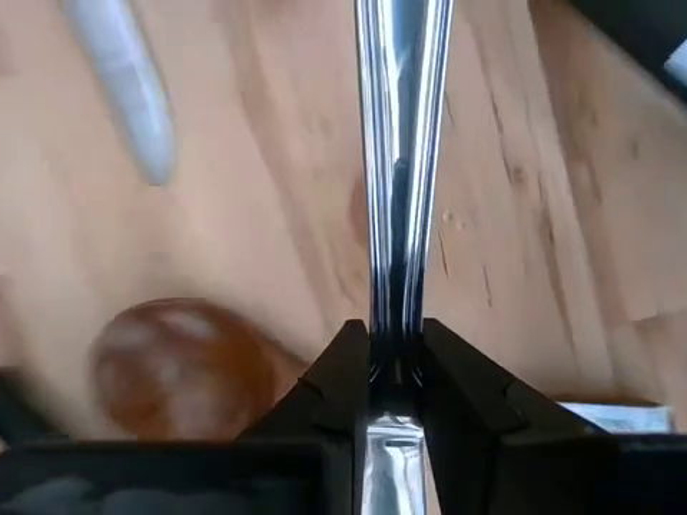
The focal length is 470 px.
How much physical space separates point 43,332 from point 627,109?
231 millimetres

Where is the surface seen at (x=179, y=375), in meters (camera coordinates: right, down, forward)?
(-0.057, 0.041, 0.161)

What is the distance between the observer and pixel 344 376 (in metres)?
0.07

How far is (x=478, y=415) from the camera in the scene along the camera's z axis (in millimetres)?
64

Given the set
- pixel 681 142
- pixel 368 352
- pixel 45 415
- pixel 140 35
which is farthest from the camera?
pixel 45 415

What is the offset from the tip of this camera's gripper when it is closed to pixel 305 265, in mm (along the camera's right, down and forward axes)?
(-26, -15, 60)

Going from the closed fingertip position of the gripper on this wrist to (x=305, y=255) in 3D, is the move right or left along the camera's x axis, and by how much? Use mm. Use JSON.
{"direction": "left", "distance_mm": 26}

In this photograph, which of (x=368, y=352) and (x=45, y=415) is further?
(x=45, y=415)

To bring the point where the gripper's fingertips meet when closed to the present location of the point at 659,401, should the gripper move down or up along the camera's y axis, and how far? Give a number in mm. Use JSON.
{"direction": "down", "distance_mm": 32}

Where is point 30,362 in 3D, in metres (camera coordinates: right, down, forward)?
(-0.130, 0.044, 0.194)

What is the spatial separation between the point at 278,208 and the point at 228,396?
0.07 metres

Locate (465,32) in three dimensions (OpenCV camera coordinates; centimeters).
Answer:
(3.9, -7.2, 14.8)

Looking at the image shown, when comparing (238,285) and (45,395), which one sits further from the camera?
(45,395)

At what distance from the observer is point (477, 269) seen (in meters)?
0.16

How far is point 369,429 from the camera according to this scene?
90 mm

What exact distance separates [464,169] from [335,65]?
56 mm

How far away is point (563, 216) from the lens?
0.501 feet

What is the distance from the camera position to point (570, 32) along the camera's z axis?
14.3 cm

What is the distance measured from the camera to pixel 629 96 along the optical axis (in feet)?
0.47

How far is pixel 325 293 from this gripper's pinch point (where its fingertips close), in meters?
0.06

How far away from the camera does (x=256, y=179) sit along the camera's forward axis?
16.6cm

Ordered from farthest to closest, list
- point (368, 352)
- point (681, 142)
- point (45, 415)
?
1. point (45, 415)
2. point (681, 142)
3. point (368, 352)

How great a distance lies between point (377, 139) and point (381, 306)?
3.2 centimetres

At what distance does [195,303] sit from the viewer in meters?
0.17

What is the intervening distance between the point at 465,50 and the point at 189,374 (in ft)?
0.47

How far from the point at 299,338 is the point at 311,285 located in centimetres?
2.1
